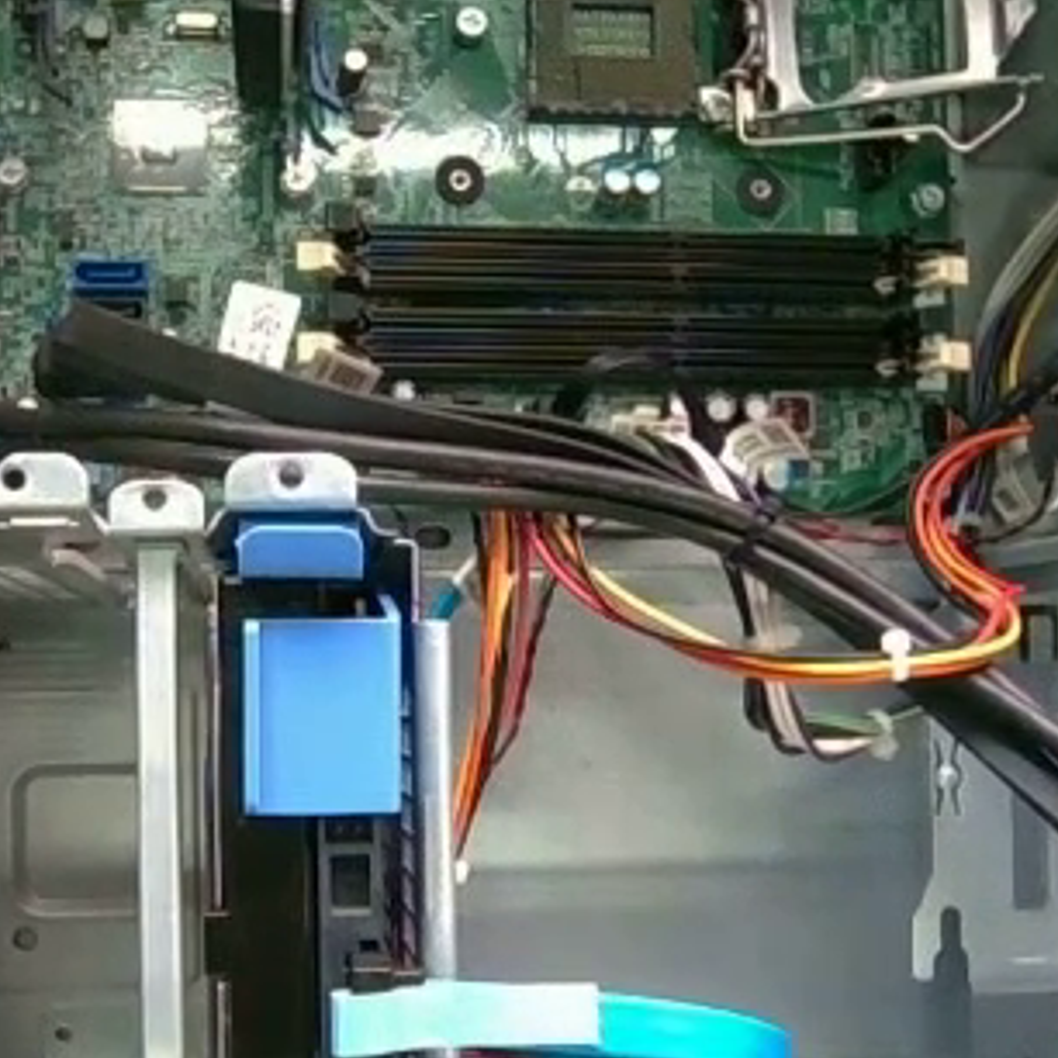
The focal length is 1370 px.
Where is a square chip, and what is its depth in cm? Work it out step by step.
Position in the image: (613, 12)
Edges: (530, 34), (696, 34)
Apparent size = 696 - 530 = 166 px
Real size ~ 4.1 cm
Depth = focal length * real size / apparent size = 1370 * 4.1 / 166 = 33.8 cm
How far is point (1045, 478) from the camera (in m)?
0.309
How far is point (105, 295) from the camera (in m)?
0.317
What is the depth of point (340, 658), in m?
0.183
